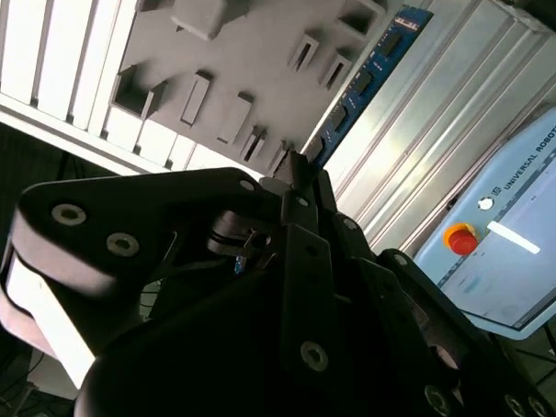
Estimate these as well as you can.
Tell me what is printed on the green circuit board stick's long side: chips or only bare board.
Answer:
The stick is blue, not green, and it has dark chips.
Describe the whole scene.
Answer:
A black robotic gripper reaches over a ribbed metal work surface. A grey fixture with raised slots and brackets sits on the surface, with a blue circuit board stick along its edge. At the right is a light blue Universal Robots control pendant with a red button.
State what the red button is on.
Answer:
The red button is on the light blue control pendant.
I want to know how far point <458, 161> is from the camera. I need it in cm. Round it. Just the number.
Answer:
42
